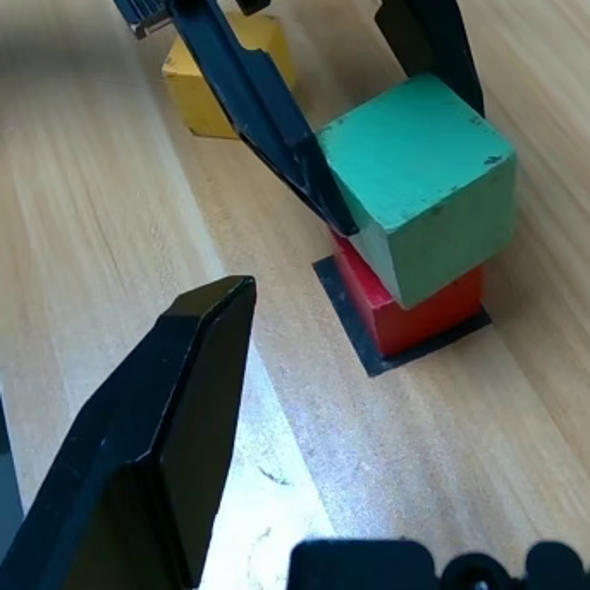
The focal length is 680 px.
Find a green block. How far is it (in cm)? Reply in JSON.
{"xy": [424, 171], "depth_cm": 17.6}
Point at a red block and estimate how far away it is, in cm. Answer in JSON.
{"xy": [396, 329], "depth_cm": 23.1}
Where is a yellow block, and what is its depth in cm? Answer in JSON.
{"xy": [258, 30], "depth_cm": 28.0}
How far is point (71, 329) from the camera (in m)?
0.258
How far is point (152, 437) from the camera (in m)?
0.080
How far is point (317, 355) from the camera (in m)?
0.247
